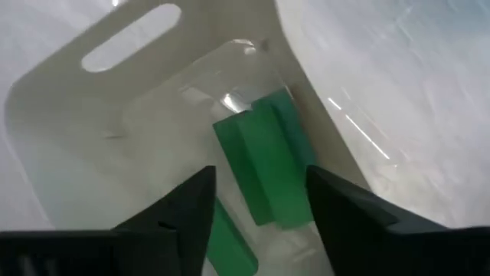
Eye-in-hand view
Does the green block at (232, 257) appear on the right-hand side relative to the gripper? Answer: no
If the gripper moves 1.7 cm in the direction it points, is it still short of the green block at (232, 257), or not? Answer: yes
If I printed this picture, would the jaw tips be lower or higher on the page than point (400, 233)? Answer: higher
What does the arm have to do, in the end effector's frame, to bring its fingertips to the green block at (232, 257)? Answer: left: 1.8 cm / down: 8.1 cm / forward: 3.3 cm
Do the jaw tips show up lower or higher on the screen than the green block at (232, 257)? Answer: higher
